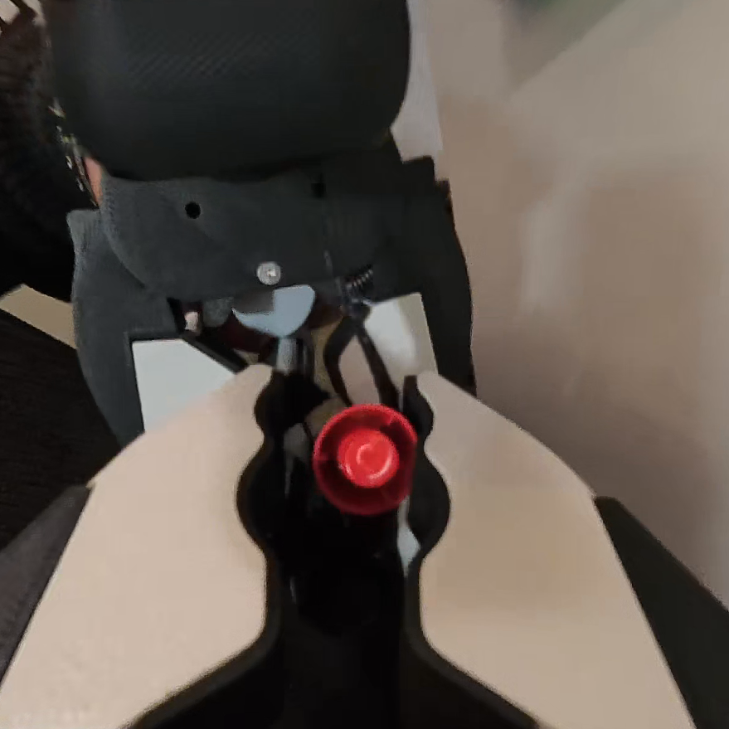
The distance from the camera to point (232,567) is 0.080 m.
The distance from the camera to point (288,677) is 0.242 m.
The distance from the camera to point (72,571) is 0.079 m.
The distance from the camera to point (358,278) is 0.176 m.
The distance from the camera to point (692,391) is 0.201 m.
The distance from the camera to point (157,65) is 0.079 m.
